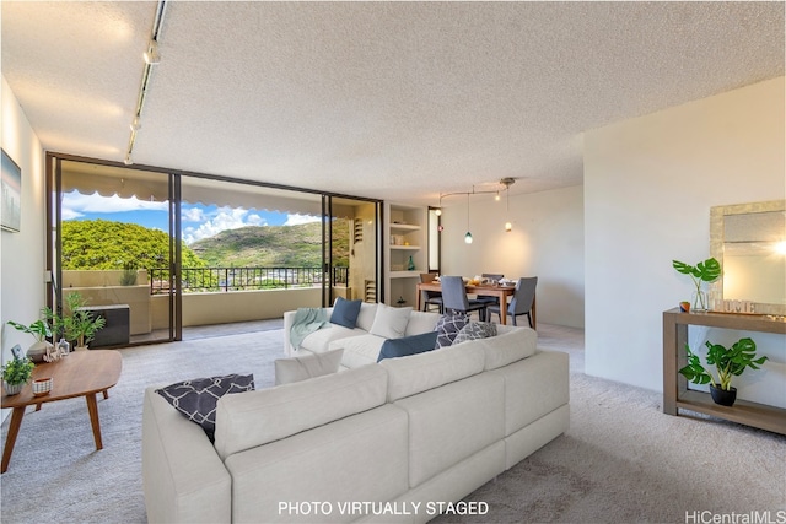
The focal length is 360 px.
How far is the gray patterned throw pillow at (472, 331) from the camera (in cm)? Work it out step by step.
Endpoints: (453, 340), (497, 332)
Physical span ≈ 31.4 cm
Span in pixels = √((497 − 453)² + (340 − 332)²) = 45 px
Distance from the camera = focal length × physical span ÷ span in pixels = 360 × 31.4 ÷ 45 = 251.2 cm
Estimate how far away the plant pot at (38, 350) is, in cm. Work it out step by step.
Endpoints: (46, 341), (35, 363)
Physical span ≈ 19.5 cm
Span in pixels = √((46 − 35)² + (363 − 341)²) = 25 px
Distance from the camera = focal length × physical span ÷ span in pixels = 360 × 19.5 ÷ 25 = 280.8 cm
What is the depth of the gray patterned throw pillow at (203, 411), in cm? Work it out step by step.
Endpoints: (253, 374), (203, 431)
Physical span ≈ 30.2 cm
Span in pixels = √((253 − 203)² + (431 − 374)²) = 76 px
Distance from the camera = focal length × physical span ÷ span in pixels = 360 × 30.2 ÷ 76 = 143.1 cm
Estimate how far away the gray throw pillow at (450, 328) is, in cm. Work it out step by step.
Endpoints: (462, 313), (436, 348)
Physical span ≈ 33.3 cm
Span in pixels = √((462 − 436)² + (348 − 313)²) = 44 px
Distance from the camera = focal length × physical span ÷ span in pixels = 360 × 33.3 ÷ 44 = 272.5 cm
